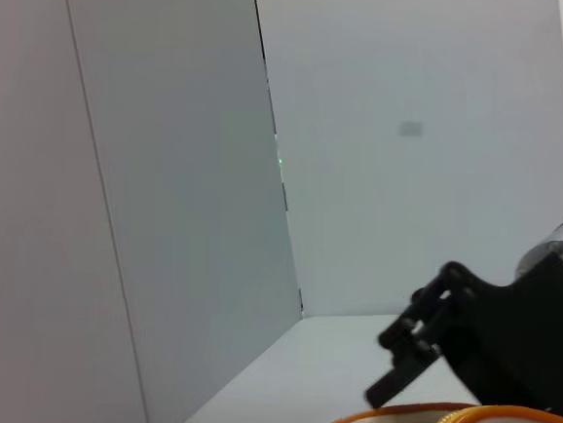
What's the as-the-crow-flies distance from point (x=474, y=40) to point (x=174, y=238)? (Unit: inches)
18.6

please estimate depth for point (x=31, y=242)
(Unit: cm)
46.4

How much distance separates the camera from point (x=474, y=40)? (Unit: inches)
31.2

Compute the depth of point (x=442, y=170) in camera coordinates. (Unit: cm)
83.0

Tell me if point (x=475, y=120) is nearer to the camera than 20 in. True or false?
False.

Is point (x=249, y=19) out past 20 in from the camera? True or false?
True.

